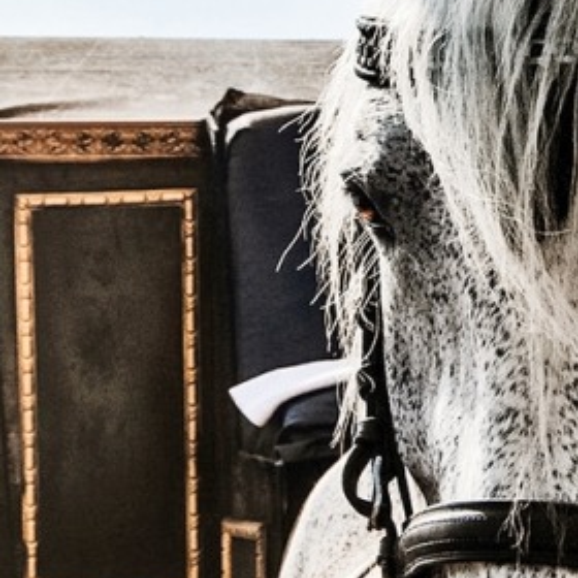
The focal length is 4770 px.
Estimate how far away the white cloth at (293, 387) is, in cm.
389.6
